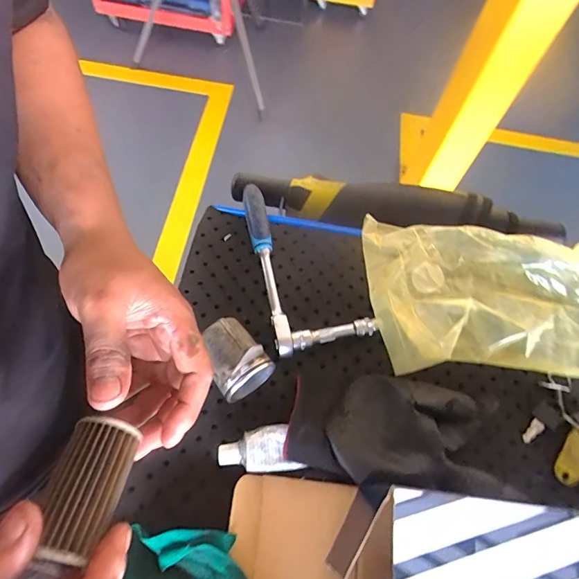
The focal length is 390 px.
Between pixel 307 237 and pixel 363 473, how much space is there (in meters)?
0.243

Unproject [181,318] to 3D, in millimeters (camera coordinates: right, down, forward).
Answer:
(-69, 18, 249)

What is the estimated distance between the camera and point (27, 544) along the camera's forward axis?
0.162 m

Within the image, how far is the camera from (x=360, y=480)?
303mm

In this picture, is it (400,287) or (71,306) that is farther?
(400,287)

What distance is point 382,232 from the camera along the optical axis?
425 millimetres

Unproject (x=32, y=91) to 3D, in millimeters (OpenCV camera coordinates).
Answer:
(-190, -146, 289)

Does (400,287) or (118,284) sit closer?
(118,284)

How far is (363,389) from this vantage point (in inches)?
13.83

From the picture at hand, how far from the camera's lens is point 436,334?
0.347m

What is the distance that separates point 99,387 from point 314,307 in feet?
0.748

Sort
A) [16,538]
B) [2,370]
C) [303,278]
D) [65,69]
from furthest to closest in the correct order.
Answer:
[303,278], [65,69], [2,370], [16,538]

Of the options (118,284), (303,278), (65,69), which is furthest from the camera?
(303,278)

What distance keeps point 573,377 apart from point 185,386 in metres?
0.341

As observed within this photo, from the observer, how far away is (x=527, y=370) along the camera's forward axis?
365 mm

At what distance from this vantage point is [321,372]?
36.5cm

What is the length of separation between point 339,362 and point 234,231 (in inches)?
6.95

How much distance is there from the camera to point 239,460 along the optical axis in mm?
310

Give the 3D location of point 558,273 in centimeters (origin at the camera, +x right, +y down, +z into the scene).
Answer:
(24.2, -1.4, 35.3)

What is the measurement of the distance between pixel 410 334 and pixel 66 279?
0.896 ft

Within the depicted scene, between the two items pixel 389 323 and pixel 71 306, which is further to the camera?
pixel 389 323

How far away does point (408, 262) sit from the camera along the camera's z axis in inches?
15.97

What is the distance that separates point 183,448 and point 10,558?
0.561 ft
